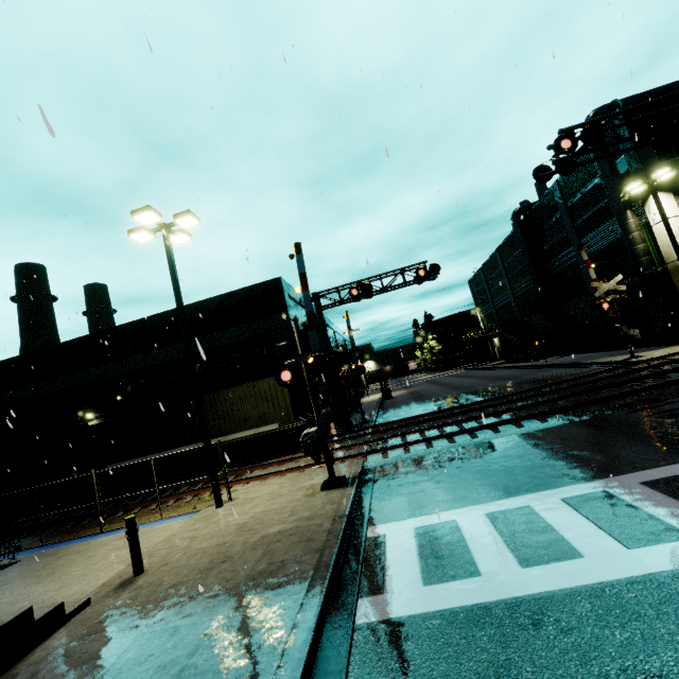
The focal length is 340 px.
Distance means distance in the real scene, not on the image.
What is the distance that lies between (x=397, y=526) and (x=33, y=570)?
10.7 meters

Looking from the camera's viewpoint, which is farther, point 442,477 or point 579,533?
point 442,477

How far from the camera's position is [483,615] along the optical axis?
4.08 meters

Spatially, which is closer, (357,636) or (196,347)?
(357,636)

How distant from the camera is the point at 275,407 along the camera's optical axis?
17.8 m

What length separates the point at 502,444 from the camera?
35.5 feet

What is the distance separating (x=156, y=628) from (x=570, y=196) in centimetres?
3541

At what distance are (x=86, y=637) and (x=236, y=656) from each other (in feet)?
10.3

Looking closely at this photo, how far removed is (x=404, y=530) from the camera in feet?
22.0

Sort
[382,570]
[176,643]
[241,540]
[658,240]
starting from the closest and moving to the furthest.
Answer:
[176,643], [382,570], [241,540], [658,240]

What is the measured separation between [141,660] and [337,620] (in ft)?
8.57

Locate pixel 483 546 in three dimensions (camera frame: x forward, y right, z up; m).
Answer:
(5.50, 2.33, -3.36)

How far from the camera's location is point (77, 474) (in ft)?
63.7

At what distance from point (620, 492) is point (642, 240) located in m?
22.0

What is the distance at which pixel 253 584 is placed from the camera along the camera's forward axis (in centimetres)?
565

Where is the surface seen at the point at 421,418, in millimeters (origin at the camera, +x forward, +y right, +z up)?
(18781, 4549, -4373)

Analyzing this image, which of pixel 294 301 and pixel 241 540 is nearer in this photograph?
pixel 241 540

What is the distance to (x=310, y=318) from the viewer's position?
1066cm

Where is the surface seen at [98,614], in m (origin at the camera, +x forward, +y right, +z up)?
(5.95, -4.23, -4.83)

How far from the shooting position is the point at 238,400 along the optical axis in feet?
59.5

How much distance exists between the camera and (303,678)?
358 cm

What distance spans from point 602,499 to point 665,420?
5214 mm

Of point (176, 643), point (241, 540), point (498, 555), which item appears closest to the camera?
point (176, 643)
